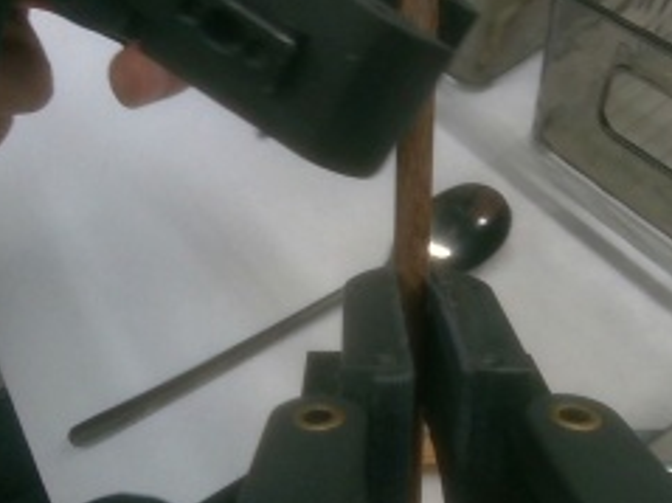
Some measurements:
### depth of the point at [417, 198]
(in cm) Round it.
8 centimeters

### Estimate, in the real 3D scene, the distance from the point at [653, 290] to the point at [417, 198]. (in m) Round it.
0.18 meters

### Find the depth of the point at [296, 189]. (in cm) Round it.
27 centimeters

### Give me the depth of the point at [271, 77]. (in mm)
83 millimeters

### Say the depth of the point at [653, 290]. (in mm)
222 millimeters

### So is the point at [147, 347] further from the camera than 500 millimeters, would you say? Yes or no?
No

